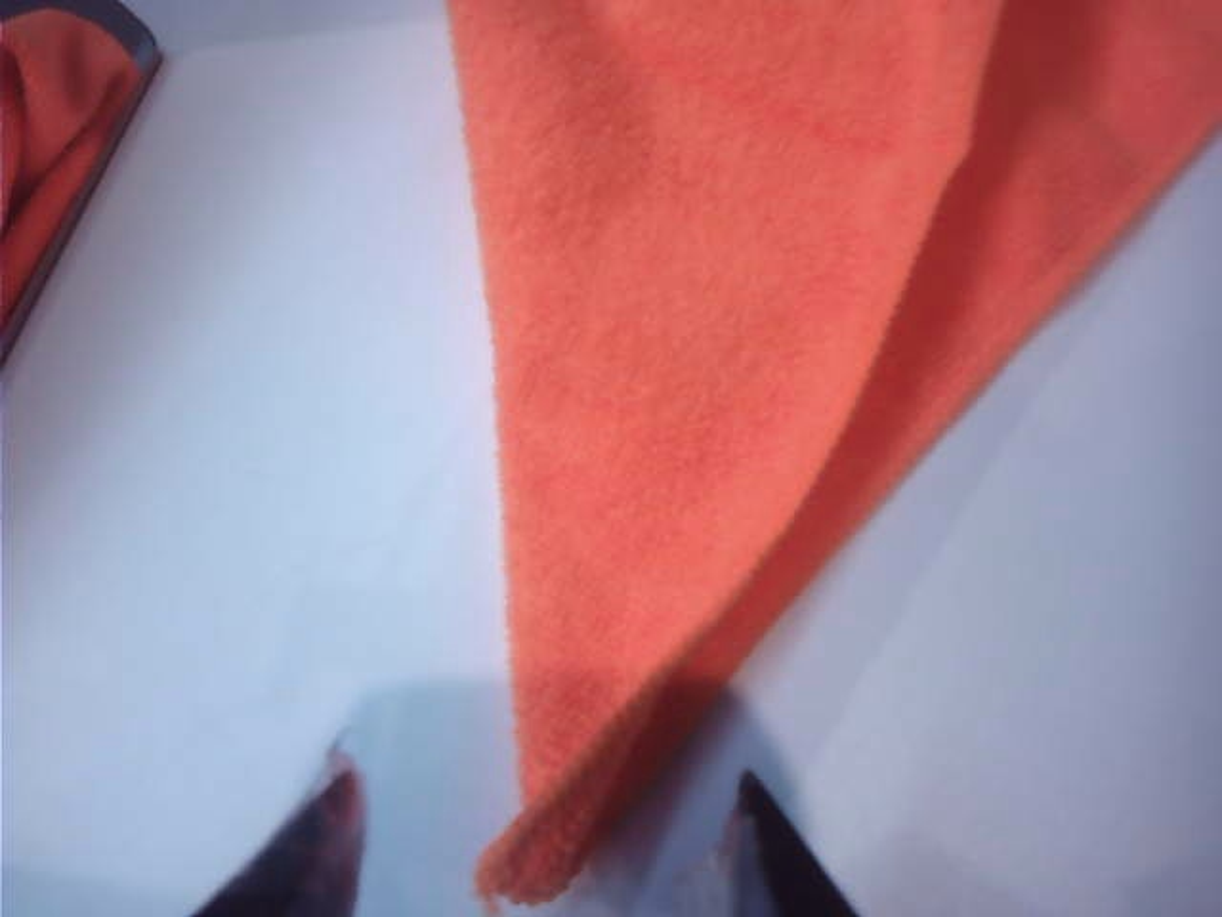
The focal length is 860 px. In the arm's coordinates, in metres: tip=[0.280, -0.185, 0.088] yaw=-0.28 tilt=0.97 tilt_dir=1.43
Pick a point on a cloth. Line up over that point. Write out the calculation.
Cloth: at (778, 224)
Going straight down, the gripper lands at: (636, 835)
Gap right in the image ≈ 0.031 m
Gap up in the image ≈ 0.111 m
Image right, in the arm's axes = (cos(yaw), sin(yaw)) = (cos(-0.28), sin(-0.28)) = (0.961, -0.276)
Image up, in the arm's axes = (-sin(yaw), cos(yaw)) = (0.276, 0.961)
Move = gap right × image right + gap up × image up = 0.031 × (0.961, -0.276) + 0.111 × (0.276, 0.961) = (0.060, 0.098) m
New position = tip + move = (0.280, -0.185) + (0.060, 0.098) = (0.340, -0.087) m
Distance to move = √(0.060² + 0.098²) = 0.115 m
Lined up before moving (within 0.02 m)? 0.115 ≥ 0.02, so no
